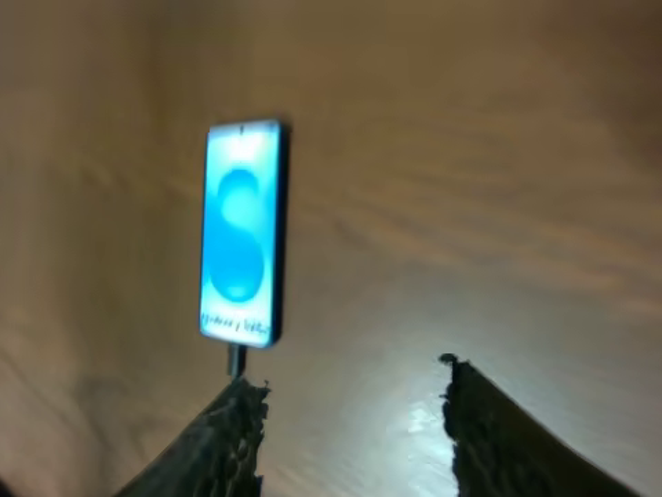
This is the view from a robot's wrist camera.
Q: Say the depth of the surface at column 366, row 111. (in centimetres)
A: Looks like 28.8 centimetres.
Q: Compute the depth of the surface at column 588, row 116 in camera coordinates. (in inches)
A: Close to 8.7 inches.
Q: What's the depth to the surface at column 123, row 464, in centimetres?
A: Close to 41.7 centimetres.
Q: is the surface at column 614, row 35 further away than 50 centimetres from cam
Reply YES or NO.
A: NO
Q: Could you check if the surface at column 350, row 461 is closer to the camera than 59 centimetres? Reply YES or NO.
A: YES
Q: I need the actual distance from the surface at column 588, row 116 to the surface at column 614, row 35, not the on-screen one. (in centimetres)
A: About 4.1 centimetres.
